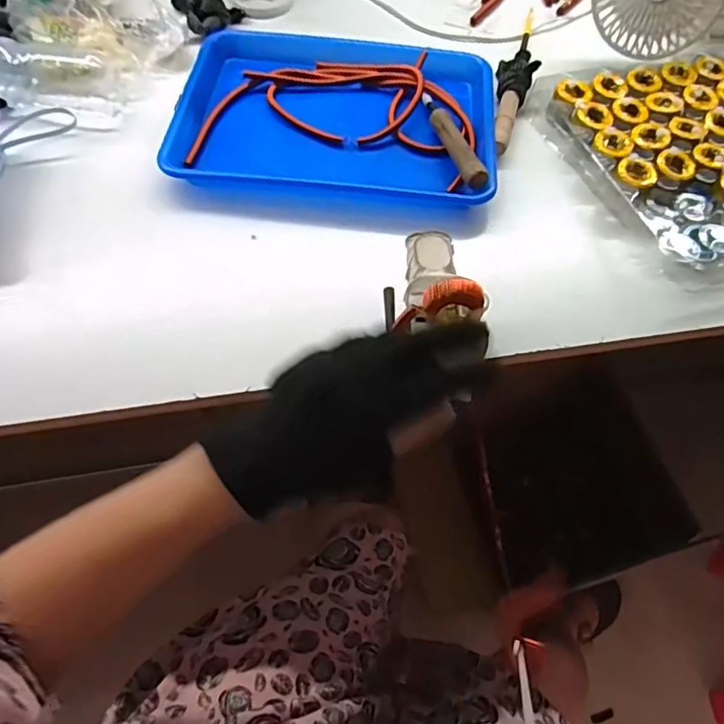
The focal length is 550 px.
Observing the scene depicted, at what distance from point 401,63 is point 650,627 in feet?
3.48

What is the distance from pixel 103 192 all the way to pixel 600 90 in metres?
0.54

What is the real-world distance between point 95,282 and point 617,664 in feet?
3.58

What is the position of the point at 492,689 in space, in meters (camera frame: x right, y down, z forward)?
(0.142, 0.353, 0.578)

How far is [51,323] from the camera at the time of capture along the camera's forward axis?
578 millimetres

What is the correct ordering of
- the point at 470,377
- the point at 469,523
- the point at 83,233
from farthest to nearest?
the point at 469,523 → the point at 83,233 → the point at 470,377

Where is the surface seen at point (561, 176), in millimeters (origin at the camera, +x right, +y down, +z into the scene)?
(221, -204, 611)

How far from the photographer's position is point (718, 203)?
0.53m

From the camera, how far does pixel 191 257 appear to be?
62.5 cm

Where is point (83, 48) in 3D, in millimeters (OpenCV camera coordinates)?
(-294, -332, 618)

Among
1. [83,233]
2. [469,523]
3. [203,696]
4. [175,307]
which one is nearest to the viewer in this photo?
[203,696]

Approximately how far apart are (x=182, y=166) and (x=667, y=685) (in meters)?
1.18

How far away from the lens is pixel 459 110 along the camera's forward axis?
622 millimetres

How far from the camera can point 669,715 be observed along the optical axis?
0.98 m

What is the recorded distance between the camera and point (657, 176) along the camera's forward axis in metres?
0.54

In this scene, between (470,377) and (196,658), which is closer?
(470,377)

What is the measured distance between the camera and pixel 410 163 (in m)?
0.60

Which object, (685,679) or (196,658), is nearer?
(196,658)

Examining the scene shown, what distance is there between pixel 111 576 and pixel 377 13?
75.7cm

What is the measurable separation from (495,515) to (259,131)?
0.72m

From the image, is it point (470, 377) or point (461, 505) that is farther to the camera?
point (461, 505)

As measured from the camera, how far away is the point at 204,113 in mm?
627

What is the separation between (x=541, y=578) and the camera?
3.048ft
